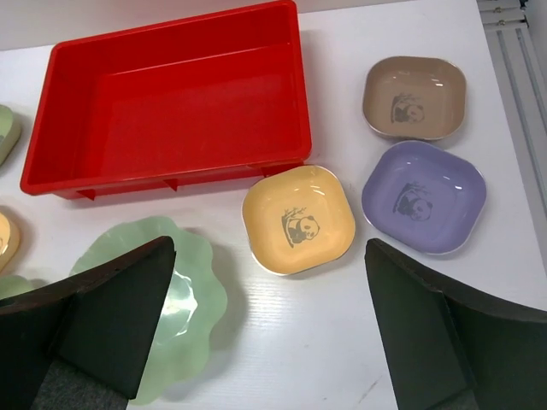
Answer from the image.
**Question:** Is the yellow plate at column 299, row 221 less wide than 300mm?
**Answer:** Yes.

**Question:** To drag the yellow plate at column 299, row 221 across to the green plate at column 194, row 307, does it go up or down in the image?
**Answer:** Down.

**Question:** Where the green plate at column 194, row 307 is the reference, is the yellow plate at column 299, row 221 right or left of it in the photo?
**Answer:** Right.

